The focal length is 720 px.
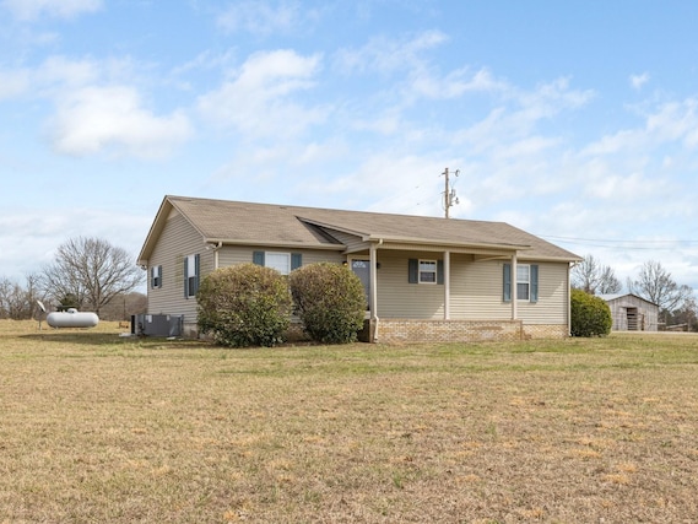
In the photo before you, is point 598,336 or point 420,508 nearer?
point 420,508

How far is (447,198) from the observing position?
36.8m

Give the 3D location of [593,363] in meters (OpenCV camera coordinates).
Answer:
(4.65, 1.94, 13.70)

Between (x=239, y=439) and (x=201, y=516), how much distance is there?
6.50ft

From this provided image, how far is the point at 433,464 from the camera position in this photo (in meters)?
5.42

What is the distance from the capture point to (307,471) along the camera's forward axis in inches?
206

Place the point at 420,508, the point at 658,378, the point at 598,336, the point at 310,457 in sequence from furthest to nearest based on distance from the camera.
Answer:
the point at 598,336 → the point at 658,378 → the point at 310,457 → the point at 420,508

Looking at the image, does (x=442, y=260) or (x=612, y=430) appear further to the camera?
(x=442, y=260)

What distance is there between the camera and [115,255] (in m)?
52.1

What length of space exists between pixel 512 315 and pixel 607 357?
7784 millimetres

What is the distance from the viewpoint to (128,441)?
6260mm

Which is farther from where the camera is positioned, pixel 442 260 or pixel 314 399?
pixel 442 260

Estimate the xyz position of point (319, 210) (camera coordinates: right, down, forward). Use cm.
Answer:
(-104, -181, 2530)

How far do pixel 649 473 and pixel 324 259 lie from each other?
1665 cm

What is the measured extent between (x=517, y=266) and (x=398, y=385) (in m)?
15.6

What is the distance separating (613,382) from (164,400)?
636cm

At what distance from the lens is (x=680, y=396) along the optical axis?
8910mm

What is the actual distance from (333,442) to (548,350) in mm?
12350

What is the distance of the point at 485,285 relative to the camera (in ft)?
78.7

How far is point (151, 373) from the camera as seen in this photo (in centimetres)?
1157

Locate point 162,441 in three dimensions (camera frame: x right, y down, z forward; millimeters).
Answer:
(-1627, 1563, 6268)

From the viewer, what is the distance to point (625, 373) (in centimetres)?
1179

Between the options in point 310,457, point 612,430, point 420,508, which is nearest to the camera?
point 420,508
